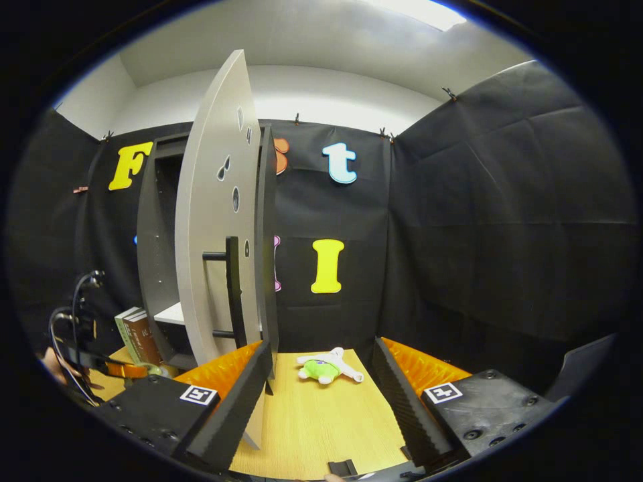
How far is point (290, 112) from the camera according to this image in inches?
41.89

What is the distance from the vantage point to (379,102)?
49.96 inches

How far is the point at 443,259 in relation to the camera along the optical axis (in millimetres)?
746

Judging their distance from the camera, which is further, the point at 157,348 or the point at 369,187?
the point at 369,187

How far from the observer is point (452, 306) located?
2.165 ft

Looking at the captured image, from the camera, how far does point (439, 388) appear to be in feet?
0.205

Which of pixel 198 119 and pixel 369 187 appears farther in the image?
pixel 369 187

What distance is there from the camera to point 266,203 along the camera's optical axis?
21.01 inches

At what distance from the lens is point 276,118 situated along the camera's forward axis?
1.038 meters

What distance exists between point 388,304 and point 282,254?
631 millimetres

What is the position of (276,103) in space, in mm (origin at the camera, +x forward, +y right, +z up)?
(1078, -279, 991)

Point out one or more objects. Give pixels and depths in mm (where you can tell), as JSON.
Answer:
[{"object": "wooden table", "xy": [319, 428]}, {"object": "black bar handle", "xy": [232, 288], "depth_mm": 187}]

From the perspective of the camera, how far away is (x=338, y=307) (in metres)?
1.070

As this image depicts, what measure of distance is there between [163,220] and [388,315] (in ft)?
3.787

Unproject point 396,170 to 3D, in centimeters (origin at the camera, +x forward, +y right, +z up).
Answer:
(109.3, 42.1, 45.1)

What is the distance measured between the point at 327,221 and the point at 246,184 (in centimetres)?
66.7

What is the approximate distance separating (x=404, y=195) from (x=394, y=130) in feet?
2.017

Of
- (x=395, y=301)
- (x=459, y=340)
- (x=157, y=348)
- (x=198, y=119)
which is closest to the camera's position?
(x=198, y=119)
